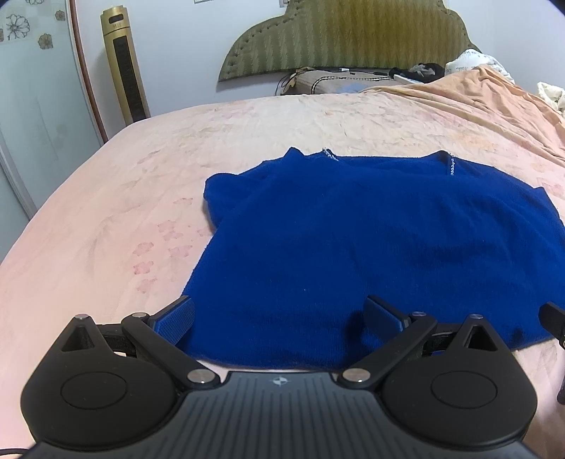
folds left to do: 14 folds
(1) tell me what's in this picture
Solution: a black gripper with blue-tipped fingers is over a blue cloth lying on a bed with a pale pink sheet, with a padded headboard in the background.
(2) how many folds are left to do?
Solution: there are 14 folds left to do.
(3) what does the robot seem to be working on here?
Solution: it seems to be spreading out or folding a cloth on a bed.
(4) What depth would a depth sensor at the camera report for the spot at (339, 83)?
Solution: It's about 912 millimetres away.
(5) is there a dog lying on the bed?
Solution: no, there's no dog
